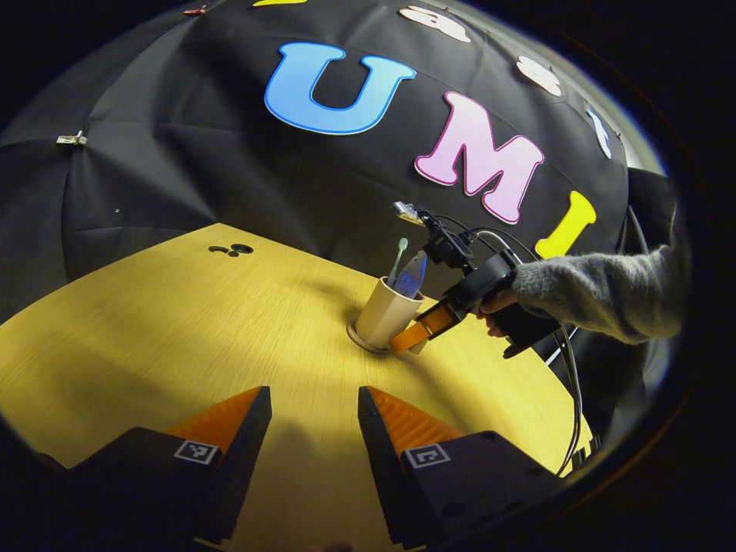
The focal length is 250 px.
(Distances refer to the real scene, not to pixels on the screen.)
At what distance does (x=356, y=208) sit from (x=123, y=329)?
551 mm

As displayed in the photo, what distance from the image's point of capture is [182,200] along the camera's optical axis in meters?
0.48

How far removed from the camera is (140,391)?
121 millimetres

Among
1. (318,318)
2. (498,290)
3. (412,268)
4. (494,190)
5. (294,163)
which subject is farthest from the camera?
(494,190)

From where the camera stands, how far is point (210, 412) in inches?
3.49

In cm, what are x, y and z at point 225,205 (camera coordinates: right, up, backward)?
(-37.7, 22.5, -55.7)

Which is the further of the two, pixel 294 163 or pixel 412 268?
pixel 294 163

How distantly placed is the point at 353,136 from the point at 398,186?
6.66 inches

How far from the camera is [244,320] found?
295 millimetres

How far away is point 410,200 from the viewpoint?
1.863 ft

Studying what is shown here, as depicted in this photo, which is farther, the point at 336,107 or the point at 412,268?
the point at 336,107

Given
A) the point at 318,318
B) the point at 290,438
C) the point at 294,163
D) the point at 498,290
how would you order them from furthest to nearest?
1. the point at 294,163
2. the point at 318,318
3. the point at 498,290
4. the point at 290,438

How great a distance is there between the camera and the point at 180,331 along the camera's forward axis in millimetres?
216

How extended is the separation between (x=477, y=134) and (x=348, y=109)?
317mm

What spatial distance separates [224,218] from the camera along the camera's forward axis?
0.59 m

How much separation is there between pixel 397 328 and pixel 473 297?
5.32 inches

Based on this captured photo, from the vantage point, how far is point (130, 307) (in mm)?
194

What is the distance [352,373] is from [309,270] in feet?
1.09

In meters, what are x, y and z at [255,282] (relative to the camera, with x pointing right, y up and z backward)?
(-0.198, -0.013, -0.402)

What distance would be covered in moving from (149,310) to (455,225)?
667 millimetres

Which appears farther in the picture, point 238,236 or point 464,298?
point 238,236

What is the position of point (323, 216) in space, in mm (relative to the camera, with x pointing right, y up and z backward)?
(-111, 174, -606)

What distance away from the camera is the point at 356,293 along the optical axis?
54.9cm
